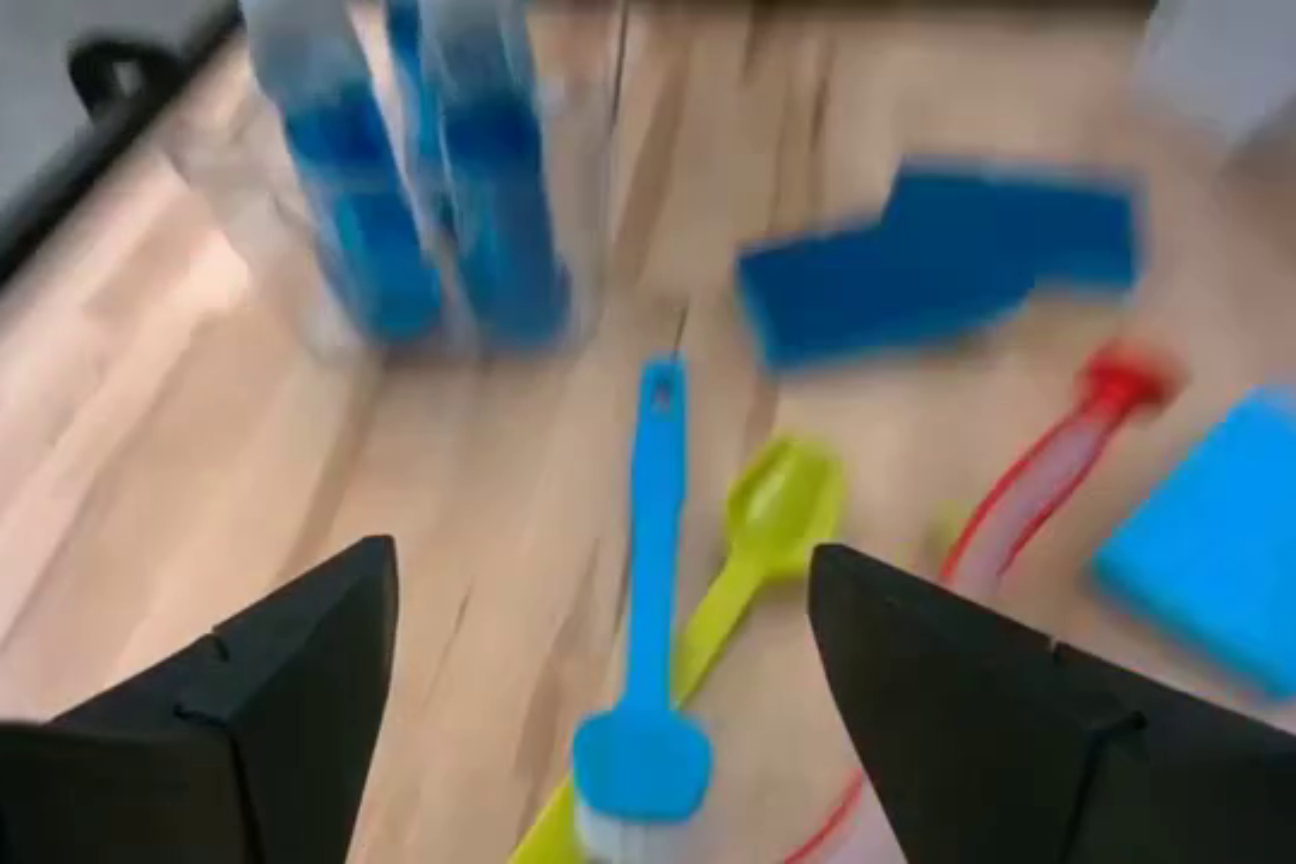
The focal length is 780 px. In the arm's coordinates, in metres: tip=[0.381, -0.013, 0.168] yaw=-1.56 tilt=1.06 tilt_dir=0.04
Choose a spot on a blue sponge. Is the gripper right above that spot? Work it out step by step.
Blue sponge: pixel (1198, 562)
Going straight down, the gripper lands at: (612, 845)
Error right in the picture ≈ 0.194 m
Error up in the picture ≈ 0.075 m
Picture right, in the arm's axes = (cos(yaw), sin(yaw)) = (cos(-1.56), sin(-1.56)) = (0.011, -1.000)
Picture up, in the arm's axes = (-sin(yaw), cos(yaw)) = (1.000, 0.011)
Move = error right * picture right + error up * picture up = 0.194 * (0.011, -1.000) + 0.075 * (1.000, 0.011) = (0.077, -0.193) m
Goal = tip + move = (0.381, -0.013) + (0.077, -0.193) = (0.458, -0.206) m
Distance to move = sqrt(0.077^2 + (-0.193)^2) = 0.208 m
Lined up (within 0.02 m)? 0.208 >= 0.02, so no
